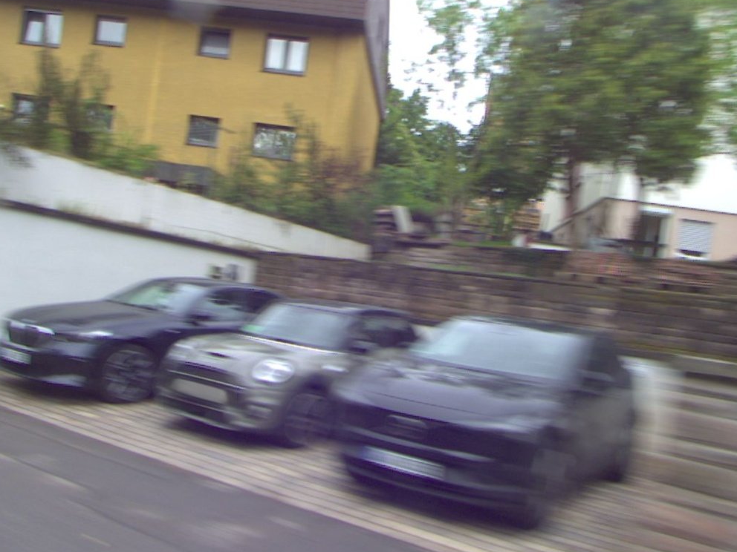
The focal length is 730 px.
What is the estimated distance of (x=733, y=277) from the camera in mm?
13266

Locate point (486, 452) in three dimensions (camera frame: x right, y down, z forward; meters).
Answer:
(0.82, 1.19, 5.08)

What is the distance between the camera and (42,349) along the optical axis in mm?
7934

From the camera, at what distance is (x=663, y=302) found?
9.91 m

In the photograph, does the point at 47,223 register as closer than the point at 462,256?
Yes

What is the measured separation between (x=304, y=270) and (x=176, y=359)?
5.85 m

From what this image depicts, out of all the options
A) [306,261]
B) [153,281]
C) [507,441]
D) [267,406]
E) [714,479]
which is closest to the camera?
[714,479]

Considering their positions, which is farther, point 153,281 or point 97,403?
point 153,281

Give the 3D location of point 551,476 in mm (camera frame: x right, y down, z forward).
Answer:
(1367, 1444, 5449)

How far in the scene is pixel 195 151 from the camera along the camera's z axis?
74.0 feet

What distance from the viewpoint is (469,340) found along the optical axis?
24.9ft

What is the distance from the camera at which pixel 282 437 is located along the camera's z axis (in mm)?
7079

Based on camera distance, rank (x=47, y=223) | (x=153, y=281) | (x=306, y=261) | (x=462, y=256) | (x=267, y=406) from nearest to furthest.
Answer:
1. (x=267, y=406)
2. (x=47, y=223)
3. (x=153, y=281)
4. (x=306, y=261)
5. (x=462, y=256)

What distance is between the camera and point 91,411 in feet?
25.4

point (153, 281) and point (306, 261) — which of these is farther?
point (306, 261)

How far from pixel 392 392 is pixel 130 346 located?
12.9 ft

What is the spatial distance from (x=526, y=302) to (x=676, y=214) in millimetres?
13581

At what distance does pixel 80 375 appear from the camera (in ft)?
25.8

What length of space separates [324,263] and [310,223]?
9.98ft

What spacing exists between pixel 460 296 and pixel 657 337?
2939 millimetres

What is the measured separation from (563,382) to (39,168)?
7.88m

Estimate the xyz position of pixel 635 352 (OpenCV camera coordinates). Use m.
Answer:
(3.51, 0.98, 9.74)

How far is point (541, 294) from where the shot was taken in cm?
1080
